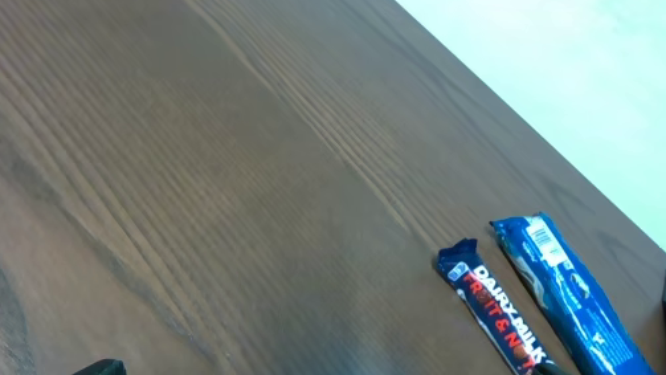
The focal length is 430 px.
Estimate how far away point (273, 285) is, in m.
0.254
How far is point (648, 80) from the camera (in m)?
0.492
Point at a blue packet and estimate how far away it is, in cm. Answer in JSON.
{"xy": [563, 286], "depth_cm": 33.1}
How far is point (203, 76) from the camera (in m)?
0.333
